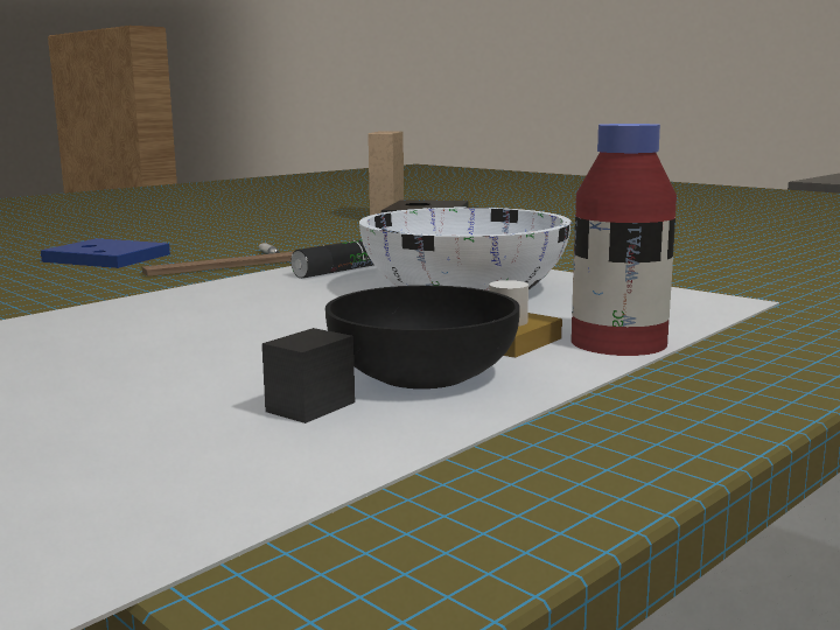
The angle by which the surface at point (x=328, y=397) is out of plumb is 0°.
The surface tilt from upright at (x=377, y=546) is 90°.
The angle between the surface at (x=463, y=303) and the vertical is 9°.
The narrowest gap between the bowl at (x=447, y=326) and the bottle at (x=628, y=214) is 4.6 cm.
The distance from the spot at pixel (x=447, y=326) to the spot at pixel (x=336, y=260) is 21.7 cm.
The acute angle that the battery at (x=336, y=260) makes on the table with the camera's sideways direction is 45°.
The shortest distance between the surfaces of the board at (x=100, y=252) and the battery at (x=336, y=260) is 14.7 cm.
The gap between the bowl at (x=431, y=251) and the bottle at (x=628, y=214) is 5.7 cm.
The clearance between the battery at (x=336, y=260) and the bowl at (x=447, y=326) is 19.1 cm.
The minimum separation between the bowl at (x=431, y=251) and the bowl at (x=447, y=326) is 7.2 cm.
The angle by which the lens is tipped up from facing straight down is 76°.
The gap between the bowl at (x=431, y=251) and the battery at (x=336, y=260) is 4.1 cm.
